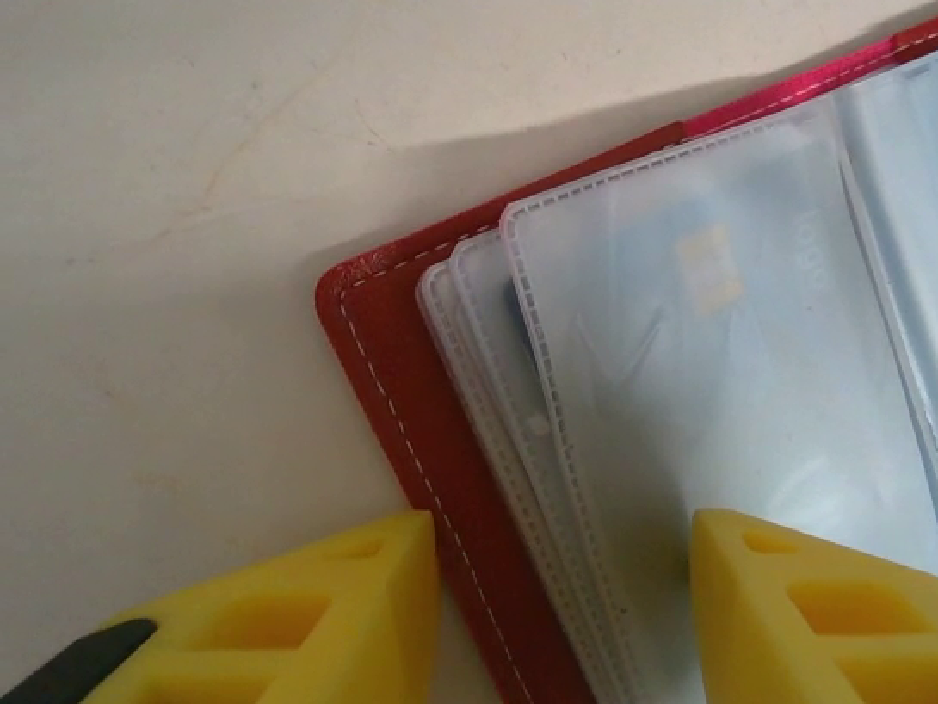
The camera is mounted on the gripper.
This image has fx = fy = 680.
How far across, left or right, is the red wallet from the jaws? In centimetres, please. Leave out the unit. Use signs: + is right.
-3
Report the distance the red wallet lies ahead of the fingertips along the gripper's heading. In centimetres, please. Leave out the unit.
1
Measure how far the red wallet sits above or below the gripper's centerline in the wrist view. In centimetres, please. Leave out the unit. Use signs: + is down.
-3
